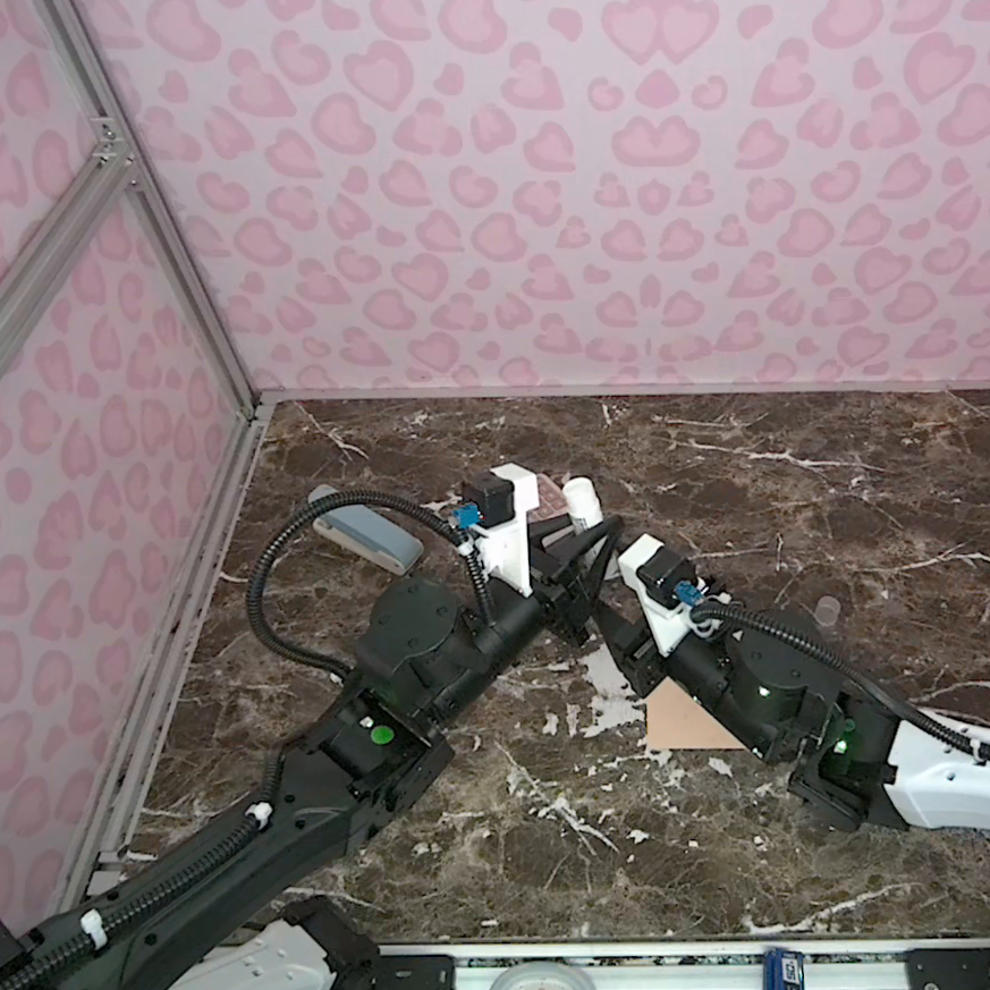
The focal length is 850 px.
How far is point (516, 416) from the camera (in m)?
1.21
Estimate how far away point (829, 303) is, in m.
1.16
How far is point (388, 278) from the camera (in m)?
1.12
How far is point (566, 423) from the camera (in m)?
1.20
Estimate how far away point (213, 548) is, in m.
1.09
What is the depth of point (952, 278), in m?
1.13
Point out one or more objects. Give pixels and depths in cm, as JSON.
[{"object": "white glue stick", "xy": [584, 507], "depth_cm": 66.4}, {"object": "grey blue stapler", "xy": [369, 532], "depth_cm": 102.7}]
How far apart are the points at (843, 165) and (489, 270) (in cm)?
46.1
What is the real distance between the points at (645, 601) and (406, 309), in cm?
70.6
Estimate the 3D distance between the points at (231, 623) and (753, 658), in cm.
70.1
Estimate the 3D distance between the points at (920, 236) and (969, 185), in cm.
8.1
